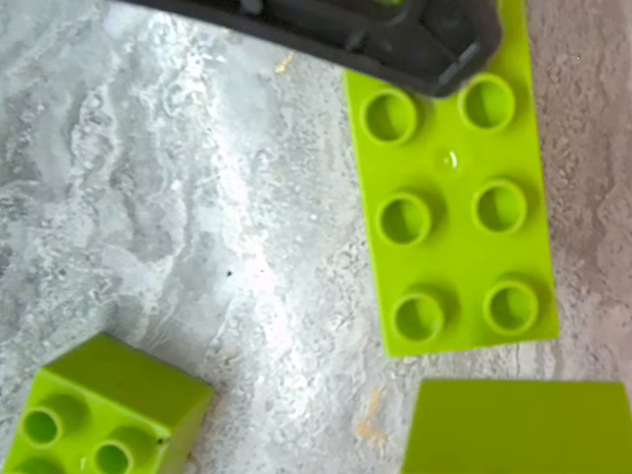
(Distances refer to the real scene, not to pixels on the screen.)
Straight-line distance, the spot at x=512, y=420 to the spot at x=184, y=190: 10 centimetres.
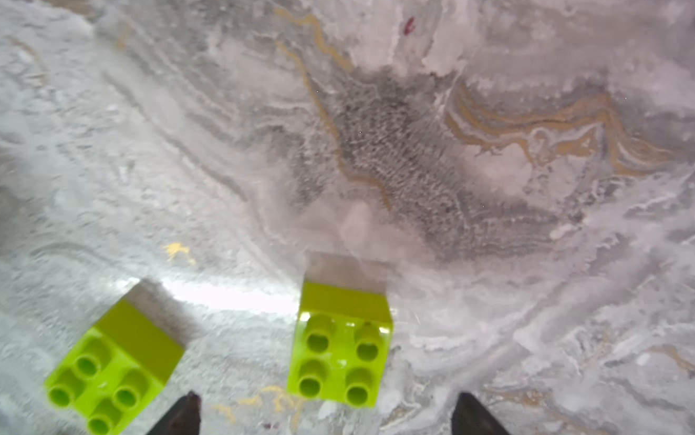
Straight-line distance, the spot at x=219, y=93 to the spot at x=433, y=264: 9 centimetres.
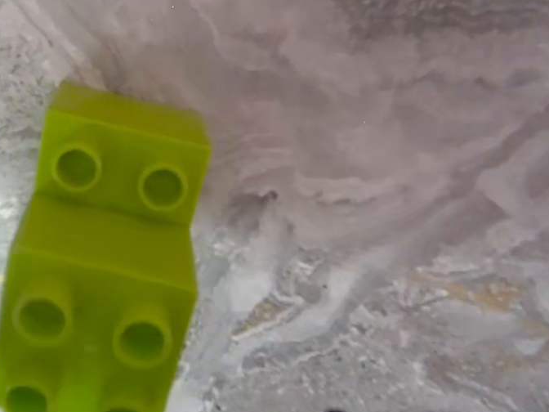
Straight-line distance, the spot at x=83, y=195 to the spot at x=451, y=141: 8 centimetres.
